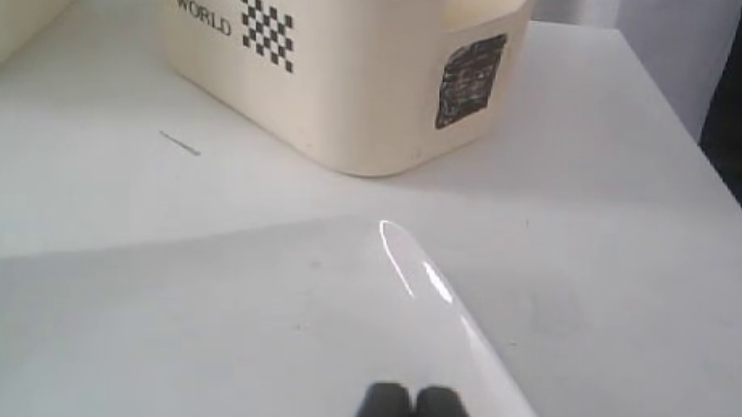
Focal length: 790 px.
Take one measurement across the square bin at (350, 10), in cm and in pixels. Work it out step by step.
Physical span ≈ 24.2 cm
Opposite edges: (161, 24), (527, 24)
Span in pixels = 527 − 161 = 366 px
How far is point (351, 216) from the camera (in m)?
0.434
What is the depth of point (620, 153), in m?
0.546
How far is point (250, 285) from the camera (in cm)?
38.3
